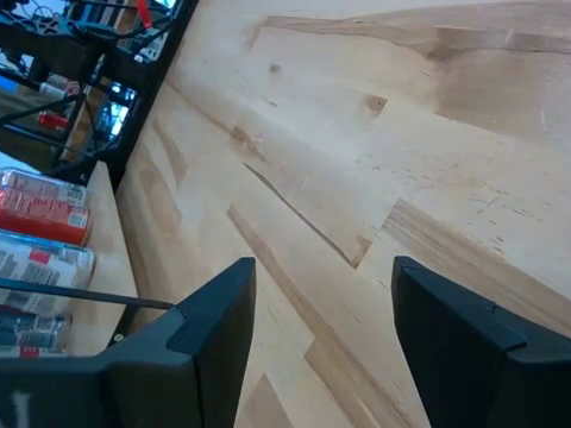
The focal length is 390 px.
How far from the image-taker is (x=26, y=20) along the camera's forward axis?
1.753 ft

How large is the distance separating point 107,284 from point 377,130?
326mm

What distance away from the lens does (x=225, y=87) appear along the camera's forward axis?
1.395 ft

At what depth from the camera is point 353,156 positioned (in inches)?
9.14

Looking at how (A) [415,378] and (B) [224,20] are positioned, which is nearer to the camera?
(A) [415,378]

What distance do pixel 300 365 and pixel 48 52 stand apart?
22.33 inches

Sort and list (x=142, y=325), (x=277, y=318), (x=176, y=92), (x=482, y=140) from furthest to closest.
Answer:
1. (x=176, y=92)
2. (x=142, y=325)
3. (x=277, y=318)
4. (x=482, y=140)

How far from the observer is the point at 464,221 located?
0.544 ft

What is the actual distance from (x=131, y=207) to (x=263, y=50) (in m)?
0.342

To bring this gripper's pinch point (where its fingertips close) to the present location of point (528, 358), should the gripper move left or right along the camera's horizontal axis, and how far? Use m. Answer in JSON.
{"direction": "right", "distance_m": 0.022}

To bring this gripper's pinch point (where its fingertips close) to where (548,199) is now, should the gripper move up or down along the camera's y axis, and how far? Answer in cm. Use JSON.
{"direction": "up", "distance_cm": 2.5}

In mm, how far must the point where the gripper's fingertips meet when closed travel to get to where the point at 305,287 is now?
129

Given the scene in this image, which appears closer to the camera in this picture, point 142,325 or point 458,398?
point 458,398

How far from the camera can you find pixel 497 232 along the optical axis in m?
0.154

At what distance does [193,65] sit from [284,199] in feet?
1.190

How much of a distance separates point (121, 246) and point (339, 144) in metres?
0.278

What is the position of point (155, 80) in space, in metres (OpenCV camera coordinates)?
(-0.219, -0.226, 0.656)

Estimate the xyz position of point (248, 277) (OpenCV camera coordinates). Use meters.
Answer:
(-0.009, 0.015, 0.093)

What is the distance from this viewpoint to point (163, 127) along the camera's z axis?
577mm

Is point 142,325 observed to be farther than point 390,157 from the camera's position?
Yes

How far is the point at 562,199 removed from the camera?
0.138 meters

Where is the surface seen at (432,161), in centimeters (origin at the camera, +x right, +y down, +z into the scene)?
(7.2, -2.6, 18.7)

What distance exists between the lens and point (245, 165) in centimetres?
33.8

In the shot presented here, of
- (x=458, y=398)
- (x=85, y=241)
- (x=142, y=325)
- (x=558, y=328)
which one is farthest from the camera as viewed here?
(x=85, y=241)

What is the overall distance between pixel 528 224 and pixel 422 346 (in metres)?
0.091

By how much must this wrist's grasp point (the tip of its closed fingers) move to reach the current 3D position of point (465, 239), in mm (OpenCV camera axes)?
(64, -8, 54)

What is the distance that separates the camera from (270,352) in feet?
0.797
